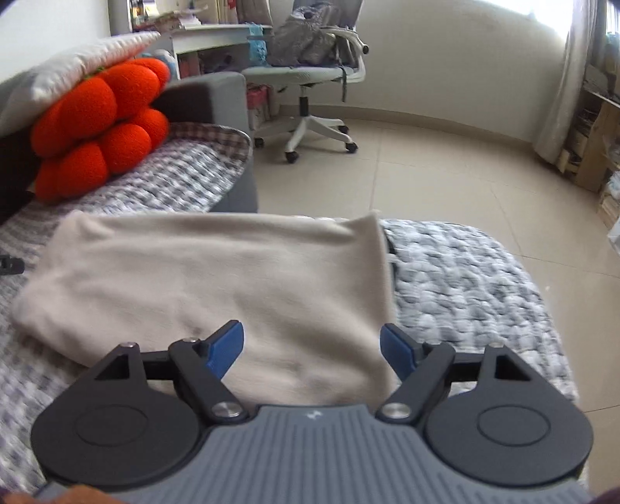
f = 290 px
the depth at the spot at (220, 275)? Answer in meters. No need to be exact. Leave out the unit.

0.24

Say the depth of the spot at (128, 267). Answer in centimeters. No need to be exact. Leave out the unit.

25

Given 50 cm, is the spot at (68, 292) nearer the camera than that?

yes

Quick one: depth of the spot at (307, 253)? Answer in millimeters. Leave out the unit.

252

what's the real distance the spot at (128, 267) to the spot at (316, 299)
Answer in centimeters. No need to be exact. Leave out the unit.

19

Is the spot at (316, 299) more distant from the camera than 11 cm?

yes

